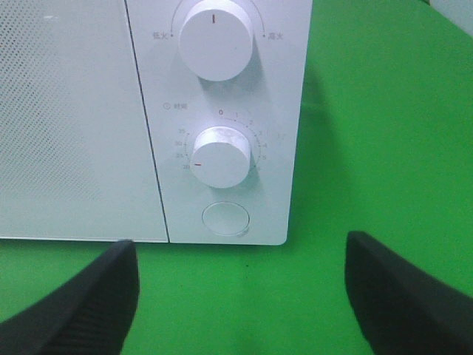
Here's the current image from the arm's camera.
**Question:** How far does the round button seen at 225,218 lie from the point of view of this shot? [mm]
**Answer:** Its depth is about 276 millimeters.

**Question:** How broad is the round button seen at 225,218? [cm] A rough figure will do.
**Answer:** Close to 3 centimeters.

